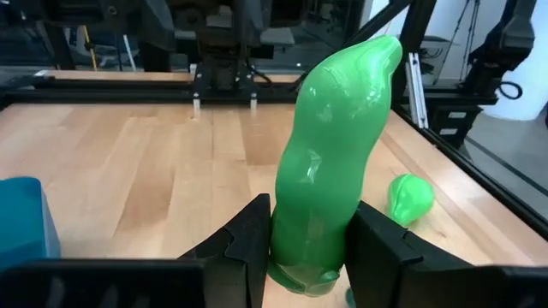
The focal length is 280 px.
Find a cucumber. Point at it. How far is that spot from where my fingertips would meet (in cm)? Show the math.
Where the fingertips would meet: at (302, 205), depth ≈ 11.0 cm
Cucumber: at (342, 128), depth ≈ 7.5 cm
Forward = object depth − fingertip depth = 7.5 − 11.0 = -3.5 cm
Right of the fingertips ≈ 0.8 cm
Down from the fingertips ≈ -2.7 cm
Distance = √(forward² + right² + down²) = √((-3.5)² + 0.8² + (-2.7)²) = 4.5 cm
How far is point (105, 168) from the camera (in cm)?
34.8
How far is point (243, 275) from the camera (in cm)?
5.7
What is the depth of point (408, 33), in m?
0.523
